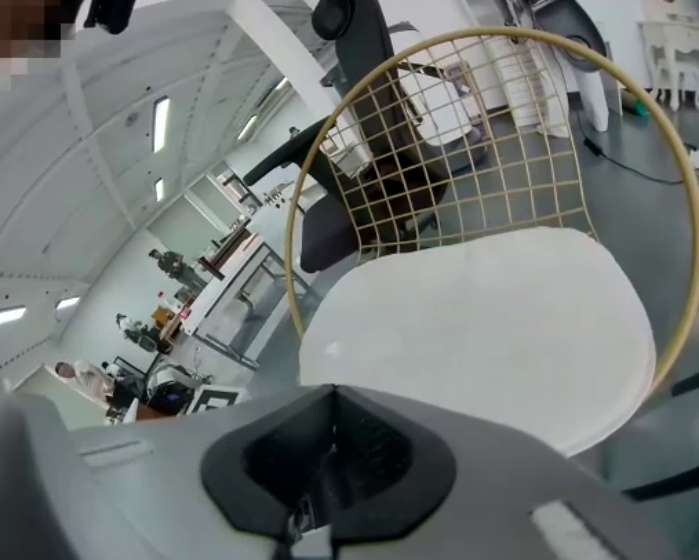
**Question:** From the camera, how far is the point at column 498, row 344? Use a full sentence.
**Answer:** The point at column 498, row 344 sits 17.5 centimeters from the camera.

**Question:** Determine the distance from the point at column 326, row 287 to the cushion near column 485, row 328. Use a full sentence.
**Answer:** The point at column 326, row 287 and the cushion near column 485, row 328 sit about 119.3 centimeters from each other.

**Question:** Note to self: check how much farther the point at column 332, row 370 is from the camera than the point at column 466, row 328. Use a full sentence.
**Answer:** The distance from the camera to the point at column 332, row 370 exceeds that to the point at column 466, row 328 by 5.0 centimeters.

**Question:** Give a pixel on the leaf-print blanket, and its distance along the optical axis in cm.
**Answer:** I'd need a view that shows the leaf-print blanket, and this one doesn't.

